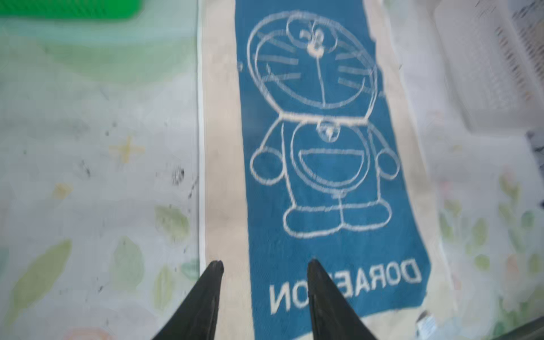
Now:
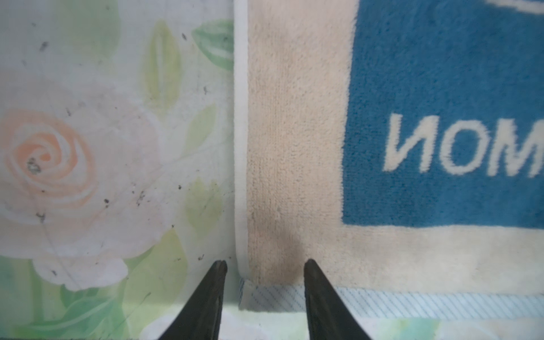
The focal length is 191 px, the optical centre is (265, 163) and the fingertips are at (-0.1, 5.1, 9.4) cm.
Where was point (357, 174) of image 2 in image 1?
[260, 319]
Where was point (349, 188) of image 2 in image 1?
[257, 328]
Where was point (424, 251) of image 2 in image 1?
out of view
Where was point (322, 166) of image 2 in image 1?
[243, 319]
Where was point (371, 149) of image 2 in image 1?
[264, 305]
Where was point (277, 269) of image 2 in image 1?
out of view
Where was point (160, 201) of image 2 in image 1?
out of view
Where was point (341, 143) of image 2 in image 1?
[250, 305]
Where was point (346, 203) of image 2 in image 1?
[257, 337]
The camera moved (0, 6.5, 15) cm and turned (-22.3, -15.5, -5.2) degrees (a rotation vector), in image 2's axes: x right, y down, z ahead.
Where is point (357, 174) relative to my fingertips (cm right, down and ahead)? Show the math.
In image 1: (260, 319)
Lens distortion: small
Corrected for the turn = (260, 319) rotated by (22.3, 15.5, 5.2) degrees = (300, 224)
Disparity in x = 300 - 357 = -57 px
Pixels from centre = 300 - 265 = 35 px
Depth = (focal length * move right - pixels from centre * move ahead) / disparity = (191 * 0 - 35 * 15) / (-57) = (0 - 525) / (-57) = -525 / (-57) = 9.2 cm
Right of the camera = (x - centre x) * depth / focal length = (357 - 265) * 9.2 / 191 = 4.4 cm
Down from the camera = (y - centre y) * depth / focal length = (174 - 163) * 9.2 / 191 = 0.5 cm
From the fingertips = (right, down, depth) - fingertips = (4.4, 0.5, 9.2) - (-0.1, 5.1, 9.4) = (4.5, -4.6, -0.2) cm
Would the fingertips close on that exact spot? no
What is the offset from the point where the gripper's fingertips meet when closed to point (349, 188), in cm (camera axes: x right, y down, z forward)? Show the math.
In image 1: (257, 328)
Lens distortion: small
Corrected for the turn = (257, 328) rotated by (22.3, 15.5, 5.2) degrees = (297, 229)
Disparity in x = 297 - 349 = -52 px
Pixels from centre = 297 - 265 = 32 px
Depth = (focal length * move right - pixels from centre * move ahead) / disparity = (191 * 0 - 32 * 15) / (-52) = (0 - 480) / (-52) = -480 / (-52) = 9.2 cm
Right of the camera = (x - centre x) * depth / focal length = (349 - 265) * 9.2 / 191 = 4.0 cm
Down from the camera = (y - centre y) * depth / focal length = (188 - 163) * 9.2 / 191 = 1.2 cm
From the fingertips = (right, down, depth) - fingertips = (4.0, 1.2, 9.2) - (-0.1, 5.1, 9.4) = (4.1, -3.9, -0.2) cm
Would the fingertips close on that exact spot? no
